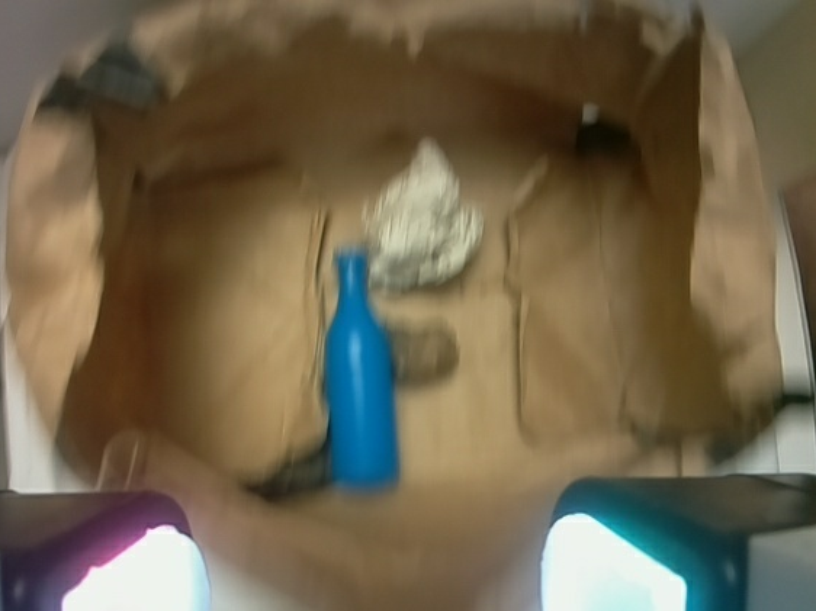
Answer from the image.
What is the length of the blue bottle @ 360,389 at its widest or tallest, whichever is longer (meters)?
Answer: Roughly 0.111 meters.
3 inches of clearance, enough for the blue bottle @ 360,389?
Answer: yes
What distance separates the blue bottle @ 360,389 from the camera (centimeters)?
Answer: That's 21.8 centimeters.
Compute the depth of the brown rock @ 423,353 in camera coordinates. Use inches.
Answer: That's 8.7 inches.
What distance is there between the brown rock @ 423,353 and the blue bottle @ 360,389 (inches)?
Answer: ~1.3 inches
